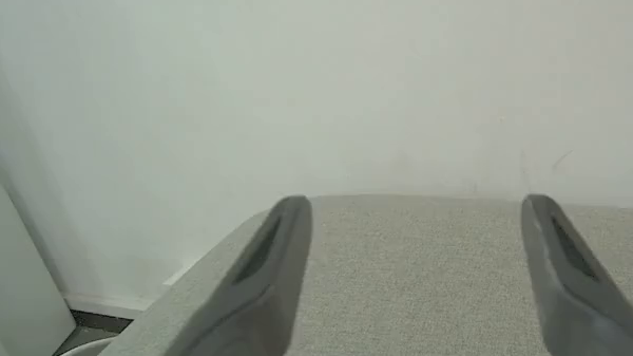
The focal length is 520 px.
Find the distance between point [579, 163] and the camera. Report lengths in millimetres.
~456 mm
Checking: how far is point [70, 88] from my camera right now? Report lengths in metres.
~0.683 m
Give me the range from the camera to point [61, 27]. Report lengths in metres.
~0.638 m
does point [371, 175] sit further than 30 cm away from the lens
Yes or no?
Yes
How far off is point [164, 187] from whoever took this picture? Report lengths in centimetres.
~70.6 cm
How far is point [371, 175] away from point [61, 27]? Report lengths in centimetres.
~38.7 cm
